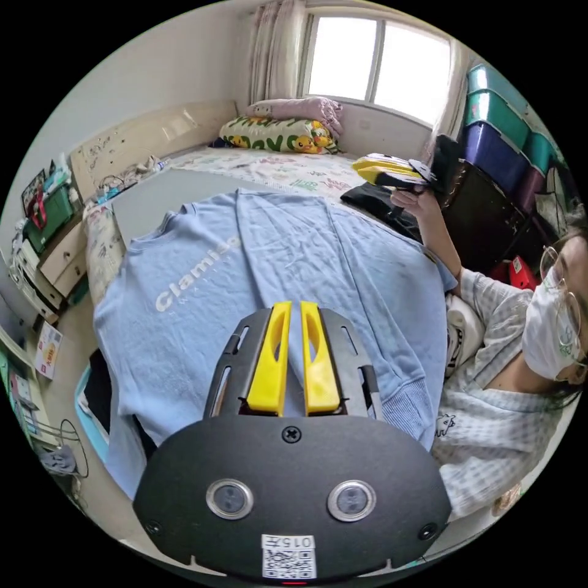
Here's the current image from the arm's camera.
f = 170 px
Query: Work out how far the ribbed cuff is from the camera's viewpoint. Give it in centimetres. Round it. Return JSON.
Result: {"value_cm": 21}
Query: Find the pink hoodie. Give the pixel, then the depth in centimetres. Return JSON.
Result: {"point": null, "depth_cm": null}
